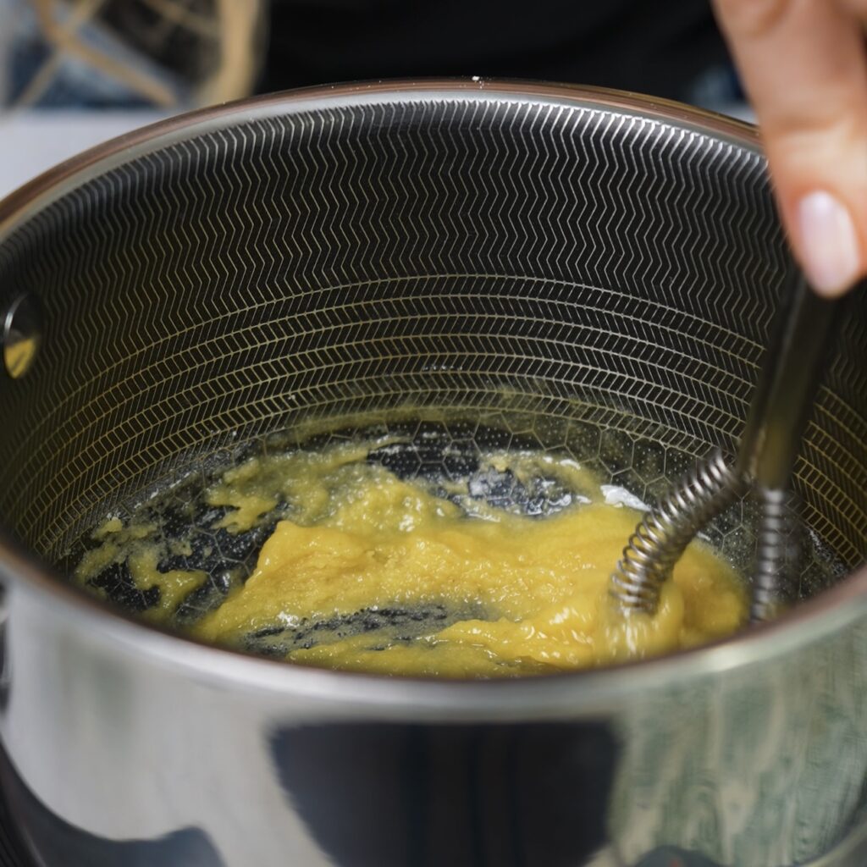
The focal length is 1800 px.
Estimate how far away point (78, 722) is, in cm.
33.1
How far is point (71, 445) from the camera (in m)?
0.454
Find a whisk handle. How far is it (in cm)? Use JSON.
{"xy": [787, 386], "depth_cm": 35.7}
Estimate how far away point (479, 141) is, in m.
0.466
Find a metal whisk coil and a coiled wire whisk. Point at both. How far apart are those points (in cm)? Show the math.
Metal whisk coil: at (672, 531), depth ≈ 40.2 cm
Coiled wire whisk: at (748, 470), depth ≈ 37.8 cm
Gap in the image plane ≈ 1.9 cm
Depth gap = 40.2 - 37.8 = 2.4 cm
Distance = sqrt(gap in the image plane^2 + depth gap^2) = sqrt(1.9^2 + 2.4^2) = 3.1 cm
